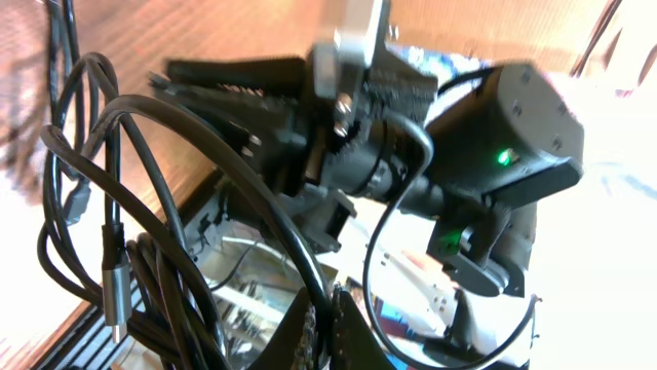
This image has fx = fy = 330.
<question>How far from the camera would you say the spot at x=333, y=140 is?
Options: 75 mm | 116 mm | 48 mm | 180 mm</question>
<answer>180 mm</answer>
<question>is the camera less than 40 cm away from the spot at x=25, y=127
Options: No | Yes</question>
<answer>Yes</answer>
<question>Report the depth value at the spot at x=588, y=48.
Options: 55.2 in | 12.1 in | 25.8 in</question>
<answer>25.8 in</answer>
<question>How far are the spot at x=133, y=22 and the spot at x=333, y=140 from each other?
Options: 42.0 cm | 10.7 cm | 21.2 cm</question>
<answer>21.2 cm</answer>
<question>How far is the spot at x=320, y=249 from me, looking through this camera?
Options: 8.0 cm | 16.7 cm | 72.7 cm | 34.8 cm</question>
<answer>34.8 cm</answer>
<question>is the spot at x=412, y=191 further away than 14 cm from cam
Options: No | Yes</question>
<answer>Yes</answer>
